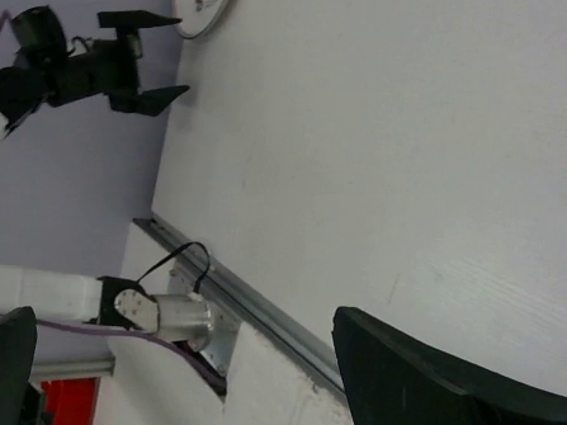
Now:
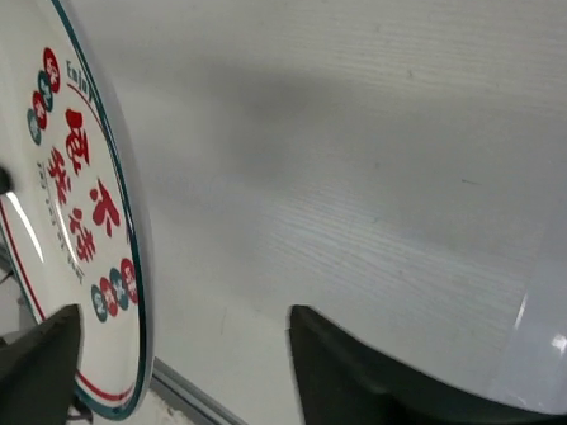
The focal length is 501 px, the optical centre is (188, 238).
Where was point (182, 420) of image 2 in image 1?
[327, 399]
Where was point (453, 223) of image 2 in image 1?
out of view
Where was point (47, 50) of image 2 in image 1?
out of view
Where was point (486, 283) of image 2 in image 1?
out of view
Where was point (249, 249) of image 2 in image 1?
[436, 206]
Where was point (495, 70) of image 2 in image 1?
out of view
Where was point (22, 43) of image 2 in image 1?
out of view
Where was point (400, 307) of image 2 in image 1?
out of view
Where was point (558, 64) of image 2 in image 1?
out of view
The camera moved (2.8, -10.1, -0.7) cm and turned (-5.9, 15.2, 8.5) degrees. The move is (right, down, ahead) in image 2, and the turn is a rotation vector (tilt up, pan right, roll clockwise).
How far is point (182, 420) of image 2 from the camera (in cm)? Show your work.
Same point in image 1: (327, 399)
Lens distortion: small
Without the rotation = (327, 399) rotated by (5.9, -15.2, -8.5) degrees = (206, 327)
Shift in y = 327 - 420 = -93 px
Pixels from centre = 327 - 238 = 89 px
Depth = (focal length · move down - pixels from centre · move ahead) / shift = (501 · (-10.1) - 89 · (-0.7)) / (-93) = (-5060.1 - (-62.3)) / (-93) = -4997.8 / (-93) = 53.7 cm
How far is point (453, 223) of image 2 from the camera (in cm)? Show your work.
Same point in image 1: out of view, so can't triangulate
Depth by eye ≈ 32.3 cm
